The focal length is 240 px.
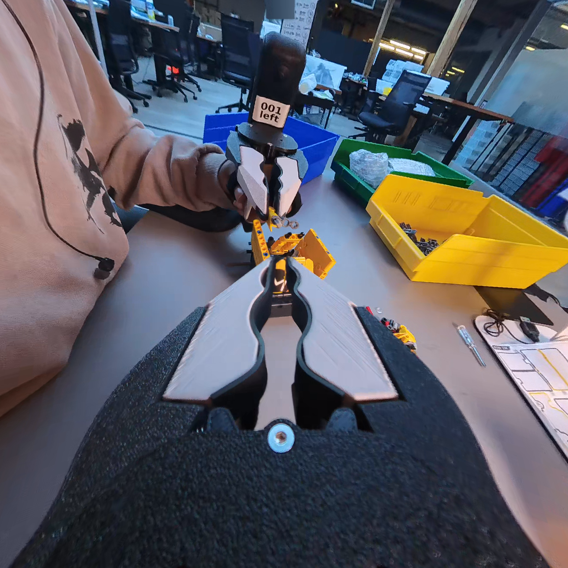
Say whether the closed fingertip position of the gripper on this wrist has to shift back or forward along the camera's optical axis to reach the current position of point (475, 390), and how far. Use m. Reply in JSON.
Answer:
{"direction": "forward", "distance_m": 0.119}

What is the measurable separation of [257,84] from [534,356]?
477mm

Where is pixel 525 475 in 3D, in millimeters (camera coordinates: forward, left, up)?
(217, -220, -175)

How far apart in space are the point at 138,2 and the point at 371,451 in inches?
220.34

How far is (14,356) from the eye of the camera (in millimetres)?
153

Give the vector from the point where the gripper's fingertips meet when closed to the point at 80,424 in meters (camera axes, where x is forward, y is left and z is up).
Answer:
(0.022, 0.150, -0.118)

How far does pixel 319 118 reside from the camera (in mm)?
2551

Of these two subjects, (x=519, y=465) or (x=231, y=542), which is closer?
(x=231, y=542)

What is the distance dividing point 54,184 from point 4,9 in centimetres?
12.4

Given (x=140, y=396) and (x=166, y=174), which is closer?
(x=140, y=396)

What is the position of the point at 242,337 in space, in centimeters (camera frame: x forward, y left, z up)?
(8.1, 1.4, -1.8)

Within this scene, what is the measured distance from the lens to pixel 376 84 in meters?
3.592

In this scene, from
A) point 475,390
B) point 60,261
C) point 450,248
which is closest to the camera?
point 60,261

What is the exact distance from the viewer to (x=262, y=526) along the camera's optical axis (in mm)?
40

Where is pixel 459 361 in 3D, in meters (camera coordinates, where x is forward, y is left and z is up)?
(0.299, -0.220, -0.097)

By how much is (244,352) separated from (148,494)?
1.51 inches

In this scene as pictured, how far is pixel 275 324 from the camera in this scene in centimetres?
27.8

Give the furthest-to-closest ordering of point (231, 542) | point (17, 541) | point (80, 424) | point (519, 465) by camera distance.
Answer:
point (519, 465) → point (80, 424) → point (17, 541) → point (231, 542)

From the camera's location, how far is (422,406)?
6.2 centimetres

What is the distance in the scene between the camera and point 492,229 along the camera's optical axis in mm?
527

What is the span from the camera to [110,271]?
0.859 feet

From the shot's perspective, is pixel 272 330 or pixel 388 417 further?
pixel 272 330

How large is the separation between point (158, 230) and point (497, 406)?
18.96 inches

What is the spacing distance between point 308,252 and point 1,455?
0.308 meters

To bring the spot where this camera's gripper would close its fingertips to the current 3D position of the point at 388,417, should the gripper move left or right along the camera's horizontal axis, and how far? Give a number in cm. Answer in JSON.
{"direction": "right", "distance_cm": 2.6}

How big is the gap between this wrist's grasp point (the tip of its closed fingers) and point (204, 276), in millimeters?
186

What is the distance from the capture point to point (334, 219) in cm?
50.5
